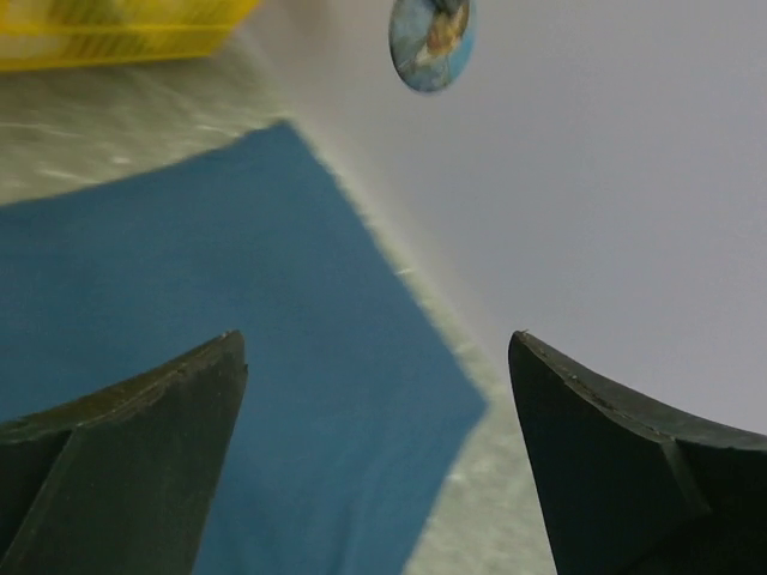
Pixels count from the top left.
Approach-axis distance from fingertips to the brooch at (430,42), please. Report lengths in cm. Answer in JSON.
=> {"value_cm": 9.4}
Operator question: is the brooch at (430,42) on the right of the gripper? Answer in JSON.
=> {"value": true}
